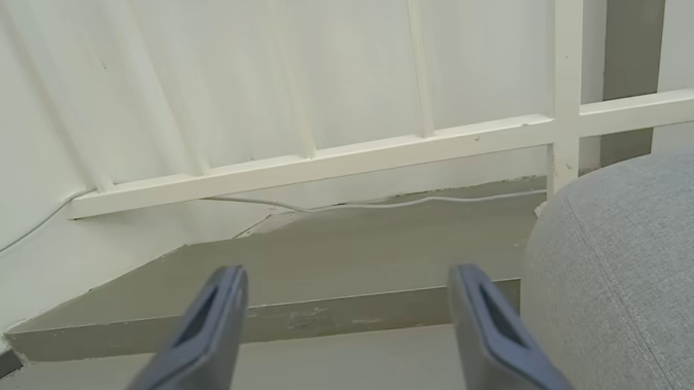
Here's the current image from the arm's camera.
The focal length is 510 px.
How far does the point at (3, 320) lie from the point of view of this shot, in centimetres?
87.4
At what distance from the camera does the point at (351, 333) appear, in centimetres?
80.2
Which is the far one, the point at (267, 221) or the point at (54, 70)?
point at (267, 221)
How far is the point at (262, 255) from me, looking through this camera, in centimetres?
94.6
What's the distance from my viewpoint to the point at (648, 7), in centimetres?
86.5
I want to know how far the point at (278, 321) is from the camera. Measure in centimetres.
80.8
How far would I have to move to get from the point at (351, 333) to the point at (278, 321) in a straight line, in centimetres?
12.1
